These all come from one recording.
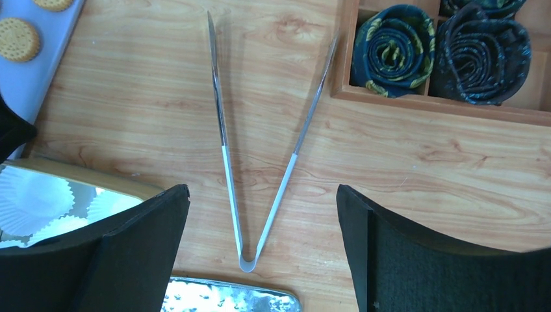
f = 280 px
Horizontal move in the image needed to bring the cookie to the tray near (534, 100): right.
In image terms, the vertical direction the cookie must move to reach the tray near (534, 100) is down.
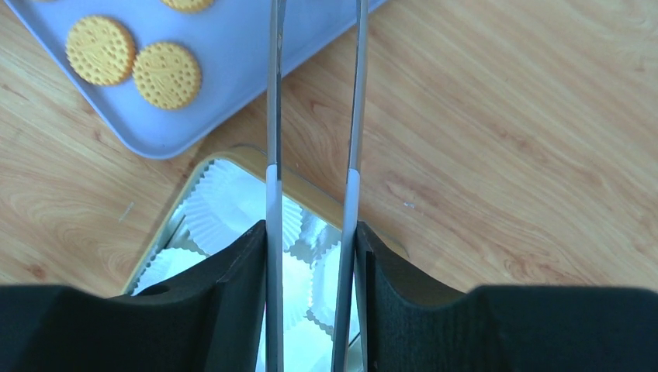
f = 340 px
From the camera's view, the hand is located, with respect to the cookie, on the right.
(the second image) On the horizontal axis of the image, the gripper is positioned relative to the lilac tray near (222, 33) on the right.
